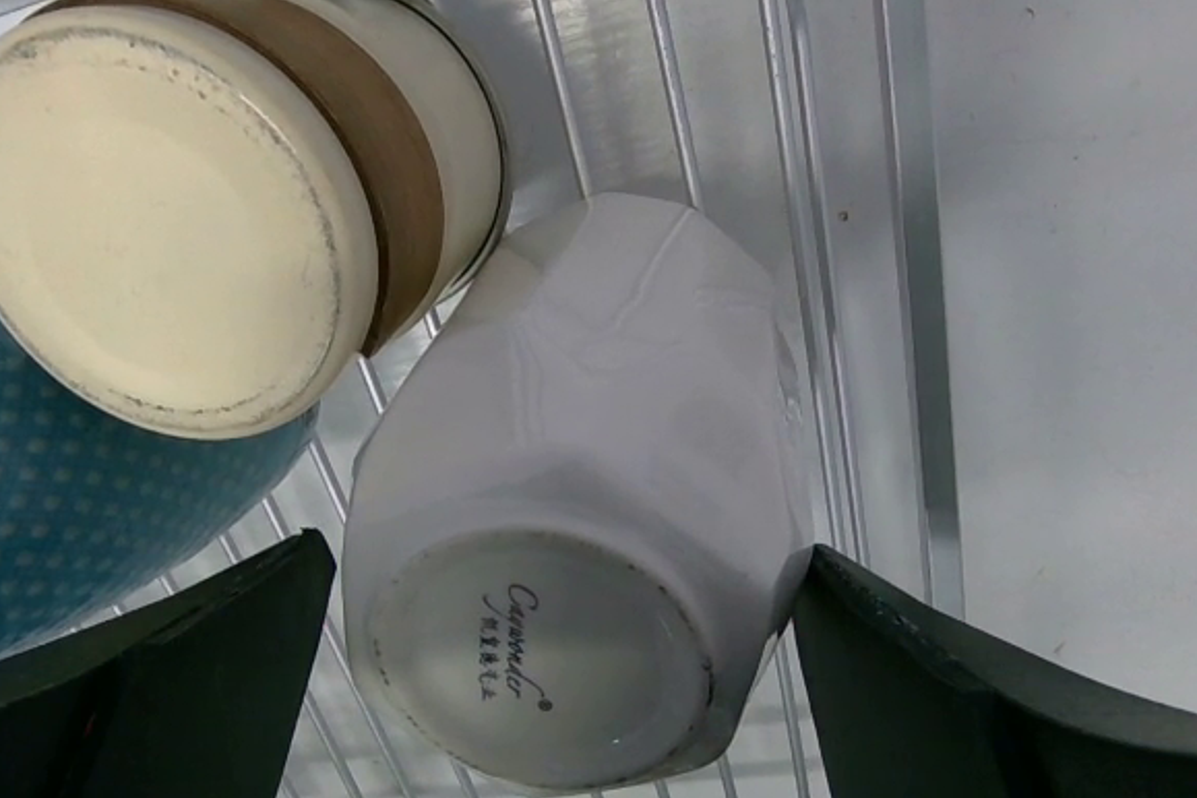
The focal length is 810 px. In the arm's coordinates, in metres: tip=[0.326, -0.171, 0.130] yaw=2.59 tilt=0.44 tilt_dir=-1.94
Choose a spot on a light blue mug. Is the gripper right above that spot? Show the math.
Light blue mug: pixel (67, 505)
Where the gripper would land: (558, 556)
Offset right in the picture ≈ -0.089 m
Offset up in the picture ≈ 0.009 m
Picture right, in the arm's axes = (cos(yaw), sin(yaw)) = (cos(2.59), sin(2.59)) = (-0.852, 0.524)
Picture up, in the arm's axes = (-sin(yaw), cos(yaw)) = (-0.524, -0.852)
Move = offset right × picture right + offset up × picture up = -0.089 × (-0.852, 0.524) + 0.009 × (-0.524, -0.852) = (0.071, -0.054) m
Target = tip + move = (0.326, -0.171) + (0.071, -0.054) = (0.397, -0.225) m
Length of the move = √(0.071² + (-0.054)²) = 0.089 m
Lined up (within 0.02 m)? 0.089 ≥ 0.02, so no
